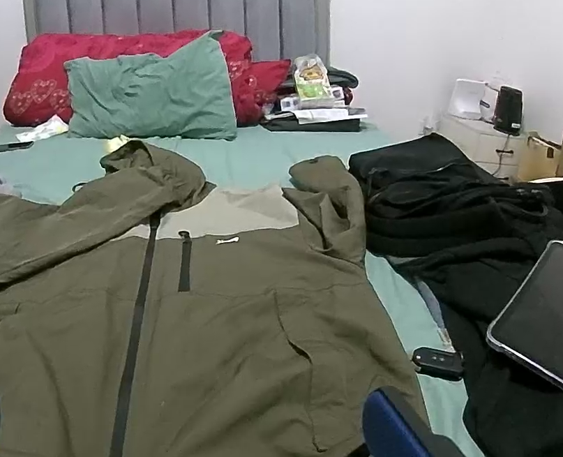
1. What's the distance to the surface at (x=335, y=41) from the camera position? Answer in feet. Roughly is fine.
7 feet
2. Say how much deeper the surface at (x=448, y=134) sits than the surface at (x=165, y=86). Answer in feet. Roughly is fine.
3 feet
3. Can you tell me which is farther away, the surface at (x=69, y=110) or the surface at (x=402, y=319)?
The surface at (x=69, y=110)
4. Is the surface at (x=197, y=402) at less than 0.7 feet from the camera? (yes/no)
No
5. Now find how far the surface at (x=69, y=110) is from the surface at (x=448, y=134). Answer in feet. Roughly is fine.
7 feet
